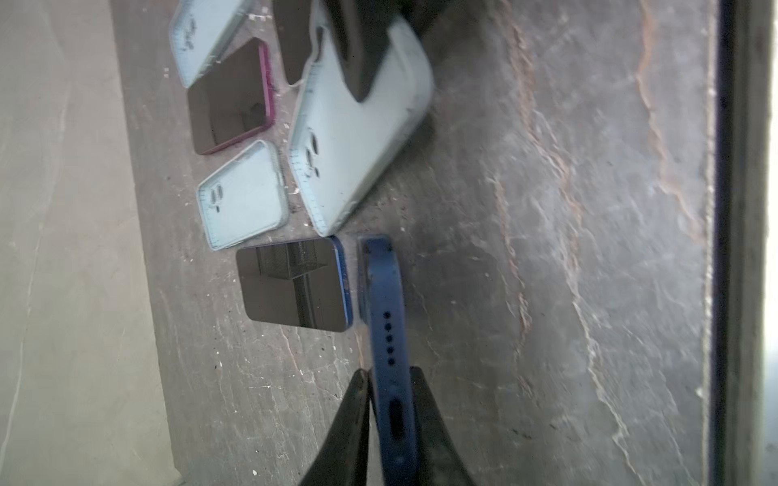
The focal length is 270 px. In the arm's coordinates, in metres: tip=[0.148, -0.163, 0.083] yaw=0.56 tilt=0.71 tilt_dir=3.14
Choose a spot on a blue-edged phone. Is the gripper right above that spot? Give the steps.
Blue-edged phone: pixel (395, 416)
Spot straight below the gripper: (465, 311)
Offset right in the image: about 0.019 m, after correcting for the viewing angle (in raw pixels, the point is left of the landing spot)
Offset up in the image: about 0.014 m, after correcting for the viewing angle (in raw pixels, the point is below the landing spot)
Image right, in the arm's axes = (cos(yaw), sin(yaw)) = (cos(0.56), sin(0.56)) = (0.847, 0.531)
Image up, in the arm's axes = (-sin(yaw), cos(yaw)) = (-0.531, 0.847)
Move = offset right * image right + offset up * image up = 0.019 * (0.847, 0.531) + 0.014 * (-0.531, 0.847) = (0.009, 0.022) m
New position = tip + move = (0.148, -0.163) + (0.009, 0.022) = (0.157, -0.141) m
Length of the move = sqrt(0.009^2 + 0.022^2) = 0.024 m
Lined up (within 0.02 m)? 0.024 >= 0.02, so no
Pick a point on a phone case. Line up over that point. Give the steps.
Phone case: pixel (241, 195)
Spot straight below the gripper: (465, 311)
Offset right in the image: about -0.235 m
Offset up in the image: about 0.065 m
Image right, in the arm's axes = (cos(yaw), sin(yaw)) = (cos(0.56), sin(0.56)) = (0.847, 0.531)
Image up, in the arm's axes = (-sin(yaw), cos(yaw)) = (-0.531, 0.847)
Move = offset right * image right + offset up * image up = -0.235 * (0.847, 0.531) + 0.065 * (-0.531, 0.847) = (-0.234, -0.070) m
New position = tip + move = (0.148, -0.163) + (-0.234, -0.070) = (-0.086, -0.233) m
Length of the move = sqrt((-0.234)^2 + (-0.070)^2) = 0.244 m
Lined up before moving (within 0.02 m)? 0.244 >= 0.02, so no
